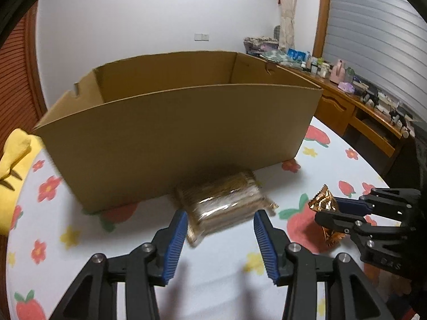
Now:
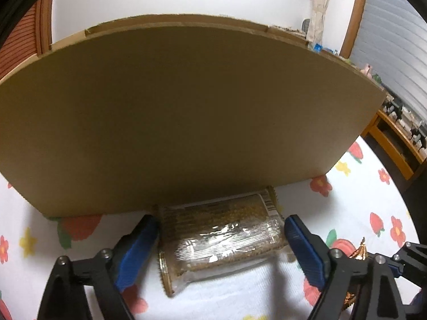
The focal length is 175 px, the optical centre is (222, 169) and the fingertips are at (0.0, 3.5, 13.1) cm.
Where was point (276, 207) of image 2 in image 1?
[255, 180]
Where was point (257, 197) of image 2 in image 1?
[240, 174]
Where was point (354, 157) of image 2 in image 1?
[321, 143]
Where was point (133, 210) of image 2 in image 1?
[160, 195]
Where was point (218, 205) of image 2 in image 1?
[216, 180]
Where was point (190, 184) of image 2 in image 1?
[197, 170]
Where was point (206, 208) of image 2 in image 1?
[208, 183]
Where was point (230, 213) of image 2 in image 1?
[225, 184]
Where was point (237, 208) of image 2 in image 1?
[228, 180]
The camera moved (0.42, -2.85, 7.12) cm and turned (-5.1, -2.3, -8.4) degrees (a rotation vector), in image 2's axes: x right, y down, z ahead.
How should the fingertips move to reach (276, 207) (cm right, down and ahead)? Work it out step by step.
In image 1: (255, 180)
Lens distortion: small
Without the rotation = (255, 180) rotated by (5.1, 2.3, 8.4) degrees = (261, 170)
Parallax in y = 170 - 207 = -37 px
Pixels from centre = 170 - 169 = 1 px
Depth = (focal length * move down - pixels from centre * move ahead) / parallax = (175 * (-2.85) - 1 * 7.12) / (-37) = (-498.75 - 7.12) / (-37) = -505.87 / (-37) = 13.7 cm
Right of the camera ≈ 4.5 cm
Down from the camera ≈ 3.1 cm
From the fingertips = (right, down, depth) - fingertips = (4.5, 3.1, 13.7) - (0.0, 3.5, 13.1) = (4.5, -0.4, 0.6) cm
Would the fingertips close on that exact spot? maybe
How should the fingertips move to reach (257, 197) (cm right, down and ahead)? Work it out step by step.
In image 1: (240, 174)
Lens distortion: small
Without the rotation = (240, 174) rotated by (5.1, 2.3, 8.4) degrees = (247, 162)
Parallax in y = 162 - 197 = -35 px
Pixels from centre = 162 - 169 = -7 px
Depth = (focal length * move down - pixels from centre * move ahead) / parallax = (175 * (-2.85) - (-7) * 7.12) / (-35) = (-498.75 - (-49.84)) / (-35) = -448.91 / (-35) = 12.8 cm
Right of the camera = (x - centre x) * depth / focal length = (257 - 222) * 12.8 / 175 = 2.6 cm
Down from the camera = (y - centre y) * depth / focal length = (197 - 169) * 12.8 / 175 = 2.0 cm
From the fingertips = (right, down, depth) - fingertips = (2.6, 2.0, 12.8) - (0.0, 3.5, 13.1) = (2.6, -1.5, -0.3) cm
Would the fingertips close on that exact spot? maybe
